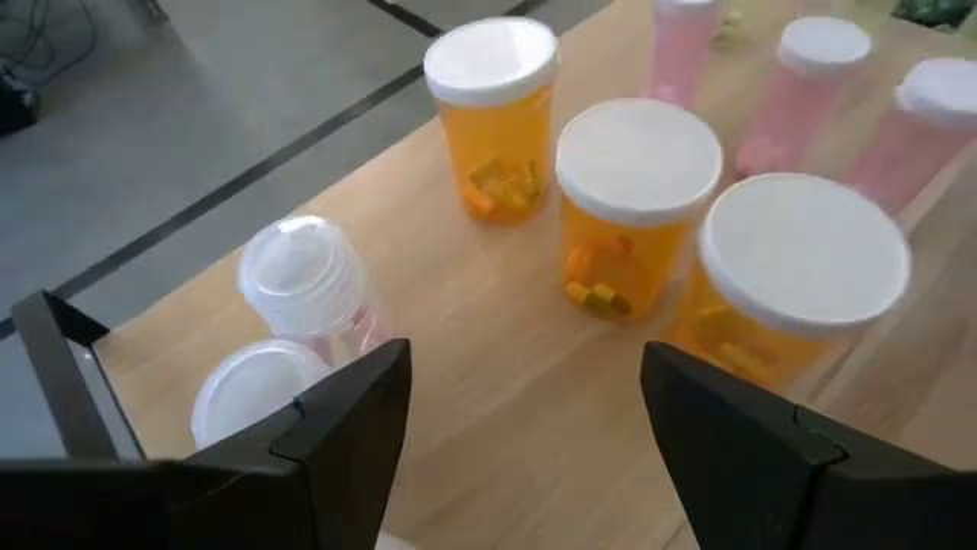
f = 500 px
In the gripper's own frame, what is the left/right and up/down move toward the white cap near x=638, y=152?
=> right: 0.030 m; up: 0.042 m
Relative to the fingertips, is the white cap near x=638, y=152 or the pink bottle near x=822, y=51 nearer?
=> the white cap
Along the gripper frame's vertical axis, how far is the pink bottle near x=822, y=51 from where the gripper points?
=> up: 0.071 m
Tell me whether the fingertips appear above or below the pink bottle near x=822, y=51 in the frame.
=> below
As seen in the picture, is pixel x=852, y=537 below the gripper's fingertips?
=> yes
